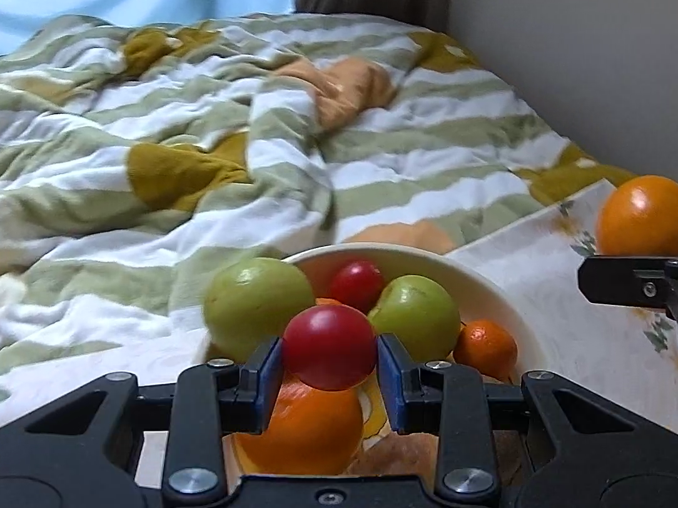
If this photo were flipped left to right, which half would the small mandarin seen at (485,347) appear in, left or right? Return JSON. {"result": "left"}
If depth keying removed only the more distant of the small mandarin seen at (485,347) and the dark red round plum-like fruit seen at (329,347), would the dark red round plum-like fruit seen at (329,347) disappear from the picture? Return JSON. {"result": "no"}
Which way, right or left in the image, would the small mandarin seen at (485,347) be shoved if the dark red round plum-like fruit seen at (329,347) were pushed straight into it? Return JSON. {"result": "right"}
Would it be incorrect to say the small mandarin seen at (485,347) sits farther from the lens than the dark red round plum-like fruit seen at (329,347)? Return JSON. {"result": "no"}
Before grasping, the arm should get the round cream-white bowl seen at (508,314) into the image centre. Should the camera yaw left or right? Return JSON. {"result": "right"}
